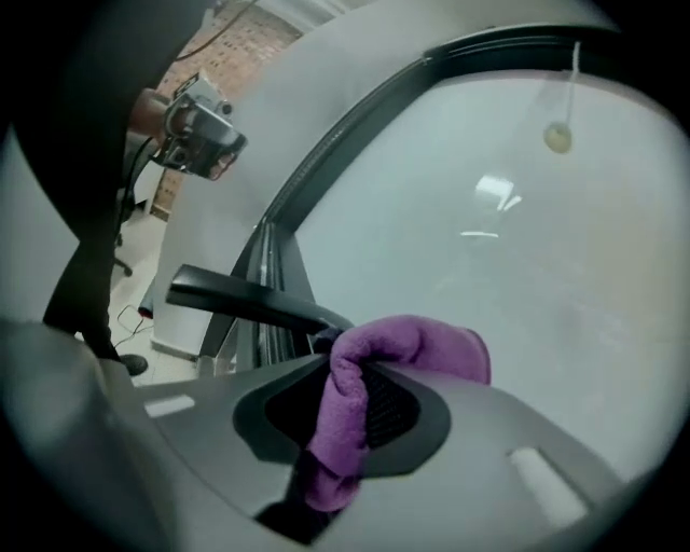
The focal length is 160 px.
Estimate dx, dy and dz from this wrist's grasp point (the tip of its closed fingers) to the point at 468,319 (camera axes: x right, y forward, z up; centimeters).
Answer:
(10.8, 0.7, 1.5)

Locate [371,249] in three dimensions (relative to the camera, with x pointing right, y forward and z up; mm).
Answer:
(34, 223, 34)

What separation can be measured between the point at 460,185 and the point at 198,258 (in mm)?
740

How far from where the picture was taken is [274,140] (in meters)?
0.381

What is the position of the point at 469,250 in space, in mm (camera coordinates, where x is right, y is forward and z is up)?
(115, 131, 22)

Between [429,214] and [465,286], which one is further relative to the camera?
[429,214]

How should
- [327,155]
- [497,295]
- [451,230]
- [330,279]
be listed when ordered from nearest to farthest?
[497,295]
[451,230]
[330,279]
[327,155]

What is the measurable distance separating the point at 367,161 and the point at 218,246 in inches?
21.13

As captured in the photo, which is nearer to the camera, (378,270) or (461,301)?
(461,301)

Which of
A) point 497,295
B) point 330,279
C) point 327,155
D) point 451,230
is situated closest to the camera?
point 497,295

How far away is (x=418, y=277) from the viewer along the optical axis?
0.160 meters

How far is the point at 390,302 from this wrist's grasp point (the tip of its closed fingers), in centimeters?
8.9

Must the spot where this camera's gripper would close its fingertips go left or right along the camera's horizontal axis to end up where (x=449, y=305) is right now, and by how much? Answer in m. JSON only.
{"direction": "right", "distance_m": 0.098}

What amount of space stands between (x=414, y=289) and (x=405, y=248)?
0.172 ft

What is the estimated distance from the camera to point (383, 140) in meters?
0.321

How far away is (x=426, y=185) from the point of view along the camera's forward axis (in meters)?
0.192

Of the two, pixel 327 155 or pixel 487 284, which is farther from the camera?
pixel 327 155

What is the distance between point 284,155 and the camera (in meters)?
0.409

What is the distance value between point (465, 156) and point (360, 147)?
1.014 ft

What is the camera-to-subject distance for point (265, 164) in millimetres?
407

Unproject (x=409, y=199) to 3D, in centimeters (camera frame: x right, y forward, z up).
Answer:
(8.6, 20.6, 10.2)

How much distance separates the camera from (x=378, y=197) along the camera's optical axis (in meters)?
0.254

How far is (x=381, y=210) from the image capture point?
0.782 ft

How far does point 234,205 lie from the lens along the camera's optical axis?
0.435 m

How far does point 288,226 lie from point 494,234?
18.08 inches
